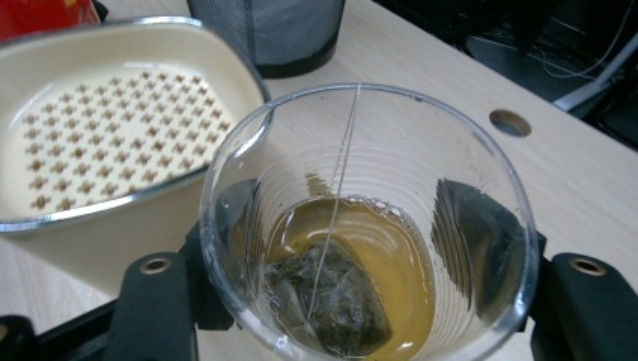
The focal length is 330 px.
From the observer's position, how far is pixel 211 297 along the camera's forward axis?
72 mm

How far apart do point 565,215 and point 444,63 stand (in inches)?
10.01

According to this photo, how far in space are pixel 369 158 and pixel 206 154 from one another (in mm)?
92

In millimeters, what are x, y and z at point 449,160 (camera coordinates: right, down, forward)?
(46, -7, 113)

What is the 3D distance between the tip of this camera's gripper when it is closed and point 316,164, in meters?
0.04

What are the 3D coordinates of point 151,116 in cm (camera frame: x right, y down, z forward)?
(-9.9, -3.8, 19.2)

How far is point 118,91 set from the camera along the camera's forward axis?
204 millimetres

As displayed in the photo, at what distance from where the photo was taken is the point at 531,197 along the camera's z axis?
0.32 meters

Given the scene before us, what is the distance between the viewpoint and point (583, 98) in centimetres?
155.2

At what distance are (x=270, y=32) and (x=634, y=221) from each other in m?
0.41

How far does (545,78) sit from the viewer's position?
169.8cm

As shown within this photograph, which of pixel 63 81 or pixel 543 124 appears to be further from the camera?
pixel 543 124

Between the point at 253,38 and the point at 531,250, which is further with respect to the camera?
the point at 253,38

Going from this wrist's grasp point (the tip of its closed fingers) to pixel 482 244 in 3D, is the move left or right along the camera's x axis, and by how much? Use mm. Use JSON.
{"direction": "right", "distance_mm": 38}

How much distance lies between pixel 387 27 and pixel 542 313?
0.52m

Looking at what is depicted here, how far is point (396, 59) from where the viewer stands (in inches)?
17.78

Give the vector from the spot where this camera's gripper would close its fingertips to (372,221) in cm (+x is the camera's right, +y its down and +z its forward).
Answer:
(1.6, 1.0, 3.9)

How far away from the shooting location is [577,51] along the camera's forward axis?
73.81 inches

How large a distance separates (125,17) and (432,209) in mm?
529

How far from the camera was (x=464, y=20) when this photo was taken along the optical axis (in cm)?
175.9

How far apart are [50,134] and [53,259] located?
78 mm

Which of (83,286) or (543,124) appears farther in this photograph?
(543,124)

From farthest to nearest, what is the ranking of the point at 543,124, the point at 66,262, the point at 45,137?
1. the point at 543,124
2. the point at 45,137
3. the point at 66,262

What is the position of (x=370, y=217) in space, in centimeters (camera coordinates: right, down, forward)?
(2.5, 1.7, 15.2)

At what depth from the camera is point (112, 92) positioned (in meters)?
0.20

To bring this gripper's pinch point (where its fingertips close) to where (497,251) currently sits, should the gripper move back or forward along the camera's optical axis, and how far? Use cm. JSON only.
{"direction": "back", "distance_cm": 2.7}

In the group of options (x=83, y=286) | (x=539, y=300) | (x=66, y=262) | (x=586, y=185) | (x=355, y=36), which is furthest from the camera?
(x=355, y=36)
